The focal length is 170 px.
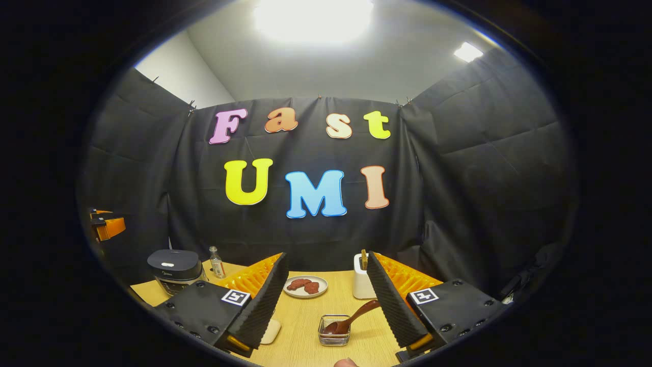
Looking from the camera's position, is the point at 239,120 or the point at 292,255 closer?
the point at 292,255

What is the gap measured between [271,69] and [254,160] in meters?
2.553

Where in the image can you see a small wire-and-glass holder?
[334,330]

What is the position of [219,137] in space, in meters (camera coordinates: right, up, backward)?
(-0.818, 0.425, -1.000)

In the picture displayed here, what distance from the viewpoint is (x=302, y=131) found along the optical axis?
1131 mm

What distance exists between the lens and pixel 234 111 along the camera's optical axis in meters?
1.072

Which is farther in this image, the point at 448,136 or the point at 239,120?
the point at 239,120

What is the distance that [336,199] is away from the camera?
3.433 feet

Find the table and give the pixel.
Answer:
(300, 341)

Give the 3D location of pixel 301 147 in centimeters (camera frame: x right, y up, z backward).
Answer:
(-17.5, 31.0, -109.7)

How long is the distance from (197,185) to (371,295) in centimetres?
124.9

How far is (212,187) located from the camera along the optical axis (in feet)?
2.976

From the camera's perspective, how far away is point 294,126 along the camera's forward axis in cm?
112.0

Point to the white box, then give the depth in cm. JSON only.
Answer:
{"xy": [362, 278], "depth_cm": 49.6}

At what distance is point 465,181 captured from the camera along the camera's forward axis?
2.282ft

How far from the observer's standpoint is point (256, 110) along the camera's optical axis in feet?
3.682

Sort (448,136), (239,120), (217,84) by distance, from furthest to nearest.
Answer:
(217,84), (239,120), (448,136)

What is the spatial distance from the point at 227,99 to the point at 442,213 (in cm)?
425.2

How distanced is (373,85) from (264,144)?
2.201 m

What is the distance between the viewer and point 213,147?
0.975 m
